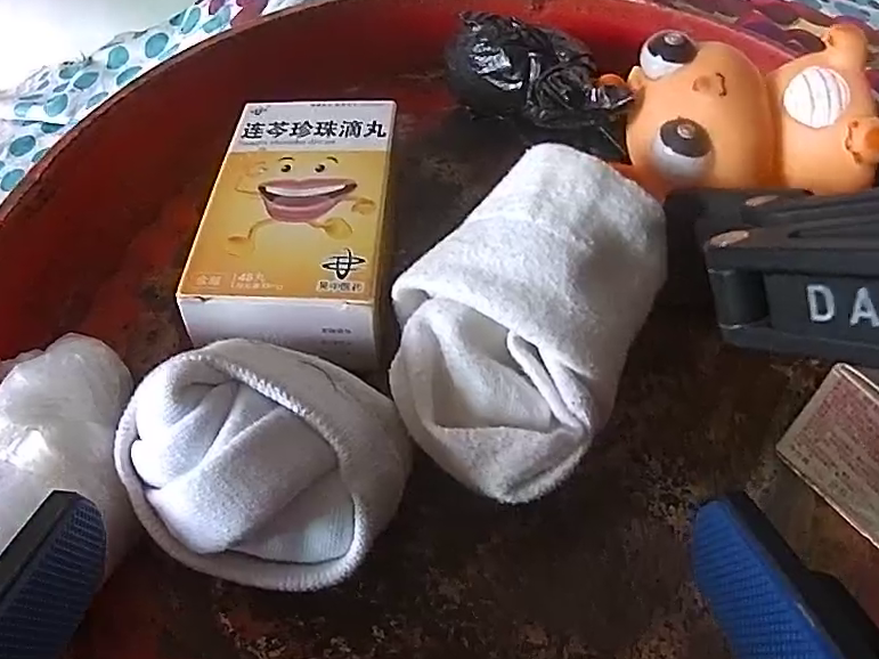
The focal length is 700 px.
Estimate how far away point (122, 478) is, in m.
0.134
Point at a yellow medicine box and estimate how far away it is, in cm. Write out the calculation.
Position in the image: (292, 230)
Edge pixels: (197, 230), (388, 238)
Size in pixels = sqrt((388 - 197)^2 + (238 - 230)^2) = 191 px
Actual size: about 5.2 cm
Distance from the camera = focal length * actual size / size in pixels = 700 * 5.2 / 191 = 19.1 cm
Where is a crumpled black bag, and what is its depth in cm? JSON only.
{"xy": [526, 76], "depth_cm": 22.9}
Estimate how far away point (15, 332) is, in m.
0.180
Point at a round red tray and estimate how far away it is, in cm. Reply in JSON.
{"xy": [45, 241], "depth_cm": 19.6}
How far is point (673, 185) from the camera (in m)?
0.170
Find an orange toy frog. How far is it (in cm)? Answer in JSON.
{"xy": [754, 122], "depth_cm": 16.1}
